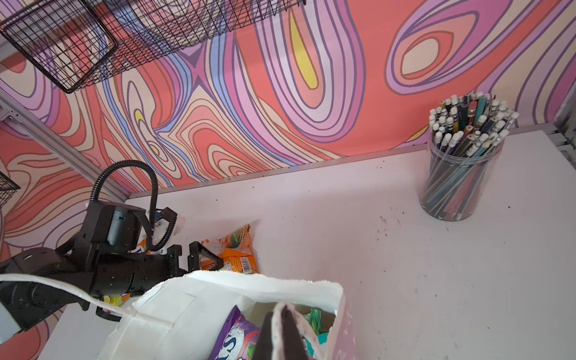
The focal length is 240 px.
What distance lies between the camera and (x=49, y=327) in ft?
1.926

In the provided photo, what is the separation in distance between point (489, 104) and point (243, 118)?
1.464ft

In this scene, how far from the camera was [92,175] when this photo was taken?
29.23 inches

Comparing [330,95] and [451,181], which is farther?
[330,95]

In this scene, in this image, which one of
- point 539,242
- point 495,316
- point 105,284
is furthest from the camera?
point 539,242

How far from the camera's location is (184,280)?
24.2 centimetres

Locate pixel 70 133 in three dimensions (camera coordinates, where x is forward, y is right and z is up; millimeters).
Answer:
(653, -629, 126)

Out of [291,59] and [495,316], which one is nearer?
[495,316]

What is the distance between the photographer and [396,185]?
503 mm

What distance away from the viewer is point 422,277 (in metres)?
0.388

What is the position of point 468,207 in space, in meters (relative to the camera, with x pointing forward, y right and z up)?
(0.403, 0.294, -0.043)

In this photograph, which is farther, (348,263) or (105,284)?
(348,263)

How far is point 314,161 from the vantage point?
25.21 inches

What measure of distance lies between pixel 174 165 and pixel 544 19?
32.49 inches

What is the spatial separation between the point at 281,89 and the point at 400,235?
35.9 centimetres

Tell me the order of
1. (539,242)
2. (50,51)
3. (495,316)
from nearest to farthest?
(495,316) → (539,242) → (50,51)

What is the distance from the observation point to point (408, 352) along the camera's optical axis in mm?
336

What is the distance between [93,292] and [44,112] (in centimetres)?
61.0

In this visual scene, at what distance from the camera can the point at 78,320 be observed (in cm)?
54.7

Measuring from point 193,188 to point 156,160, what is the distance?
0.137 metres

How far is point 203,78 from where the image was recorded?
510 mm

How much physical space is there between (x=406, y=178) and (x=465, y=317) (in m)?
0.247

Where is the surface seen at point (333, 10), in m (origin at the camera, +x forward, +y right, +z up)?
(0.406, 0.073, 0.263)
